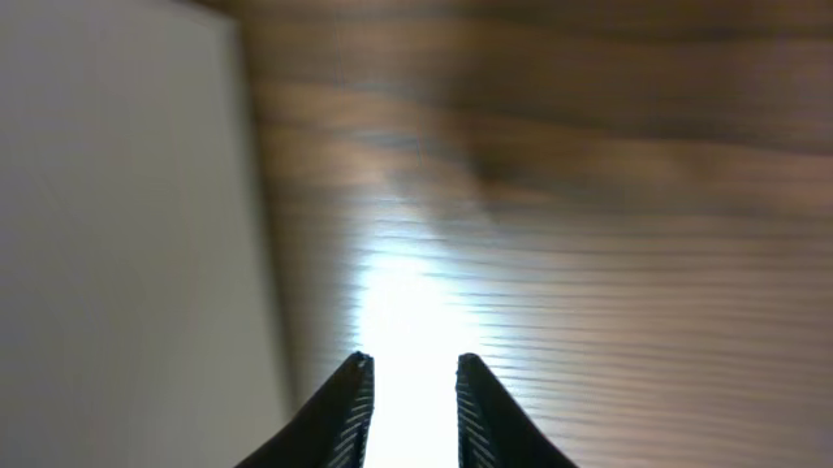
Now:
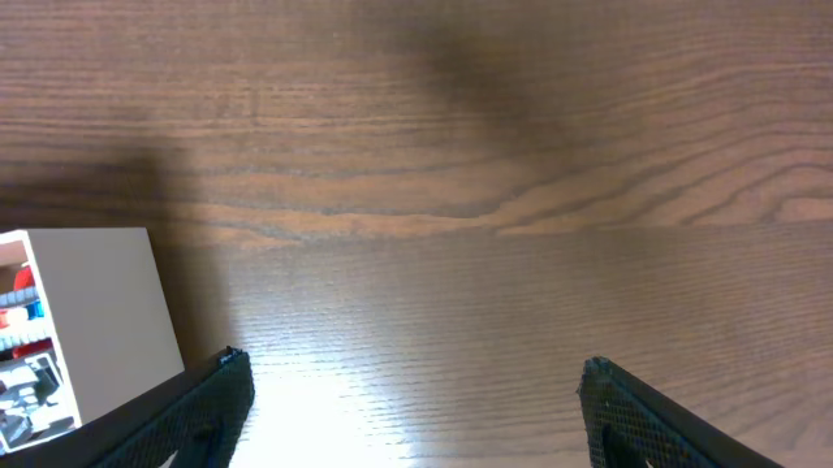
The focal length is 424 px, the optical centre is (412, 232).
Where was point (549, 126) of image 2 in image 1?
out of view
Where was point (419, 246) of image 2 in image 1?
out of view
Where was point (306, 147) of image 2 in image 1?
out of view
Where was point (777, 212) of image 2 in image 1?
out of view
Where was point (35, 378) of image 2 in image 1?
out of view
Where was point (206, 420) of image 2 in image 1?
on the gripper
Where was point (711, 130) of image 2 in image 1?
out of view
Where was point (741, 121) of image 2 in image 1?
out of view
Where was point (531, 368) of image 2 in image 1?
out of view
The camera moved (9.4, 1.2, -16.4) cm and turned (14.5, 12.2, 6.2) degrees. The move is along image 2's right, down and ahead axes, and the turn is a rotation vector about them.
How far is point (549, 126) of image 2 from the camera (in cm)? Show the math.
Match in image 1: out of view, so can't triangulate
Depth: about 31.2 cm
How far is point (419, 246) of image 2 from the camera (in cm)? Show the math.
Match in image 1: out of view, so can't triangulate
Depth: about 30.4 cm
